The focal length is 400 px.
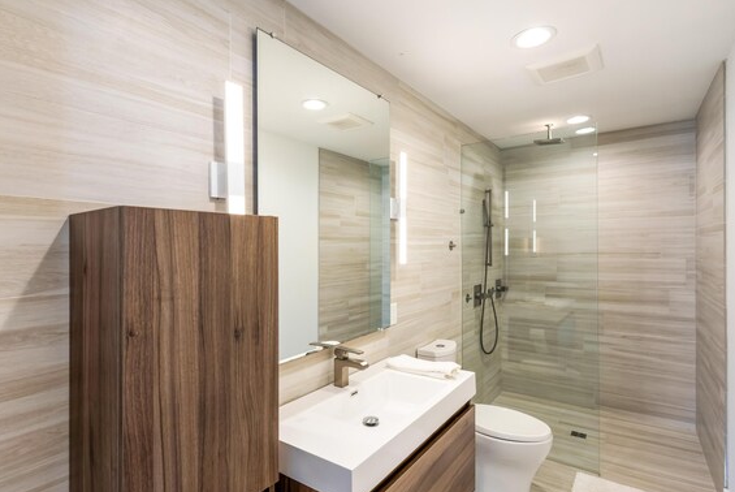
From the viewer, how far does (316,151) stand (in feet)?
5.84

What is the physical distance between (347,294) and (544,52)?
159cm

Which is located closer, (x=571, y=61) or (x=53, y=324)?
(x=53, y=324)

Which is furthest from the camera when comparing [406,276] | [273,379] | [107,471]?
[406,276]

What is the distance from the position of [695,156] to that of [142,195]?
4.00 metres

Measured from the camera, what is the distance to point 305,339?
5.60ft

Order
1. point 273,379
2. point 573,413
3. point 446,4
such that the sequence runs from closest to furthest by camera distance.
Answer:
point 273,379
point 446,4
point 573,413

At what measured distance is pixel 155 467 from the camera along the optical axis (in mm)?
877

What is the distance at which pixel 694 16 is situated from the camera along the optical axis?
69.8 inches

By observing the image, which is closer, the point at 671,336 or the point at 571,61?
the point at 571,61

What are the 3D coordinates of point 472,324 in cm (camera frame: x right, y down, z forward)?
(84, 63, 326)

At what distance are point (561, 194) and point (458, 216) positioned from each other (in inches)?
29.3

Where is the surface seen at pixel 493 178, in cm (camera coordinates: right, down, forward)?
(100, -54, 322)

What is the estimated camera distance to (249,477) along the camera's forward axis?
1069 mm

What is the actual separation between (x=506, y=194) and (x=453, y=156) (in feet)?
1.76

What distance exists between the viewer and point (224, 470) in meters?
1.01

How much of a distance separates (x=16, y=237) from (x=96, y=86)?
437 mm

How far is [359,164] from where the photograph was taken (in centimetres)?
203

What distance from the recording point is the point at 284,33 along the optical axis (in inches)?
62.4

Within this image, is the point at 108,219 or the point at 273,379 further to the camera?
the point at 273,379

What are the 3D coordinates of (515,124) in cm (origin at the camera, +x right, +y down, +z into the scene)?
(122, -101, 333)

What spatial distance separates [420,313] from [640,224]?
231cm

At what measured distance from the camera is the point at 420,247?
2.59 meters
